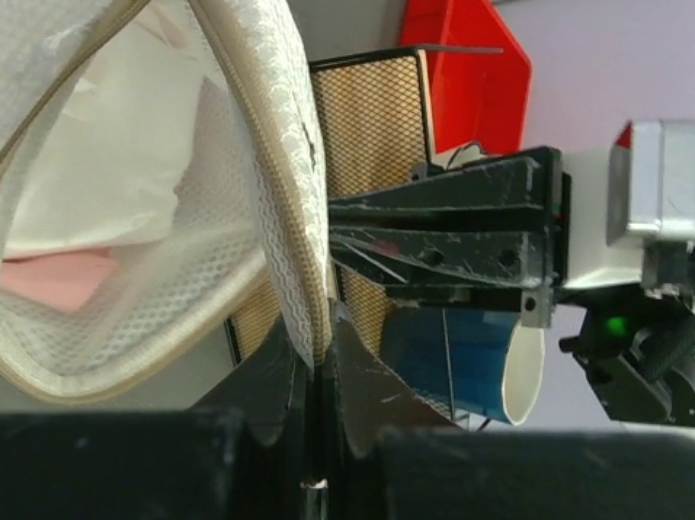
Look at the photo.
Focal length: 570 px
Q1. What's the distance from my viewpoint to the surface at (656,394) (centimetres)? A rough figure will do. Digits only.
A1. 32

Q2. distance from camera to the surface at (601,355) (centimetres)? A rough figure will do. Digits only.
A2. 32

Q3. Which is farther from the spot the photo was taken from, the surface at (429,249) or the surface at (418,82)?
A3. surface at (418,82)

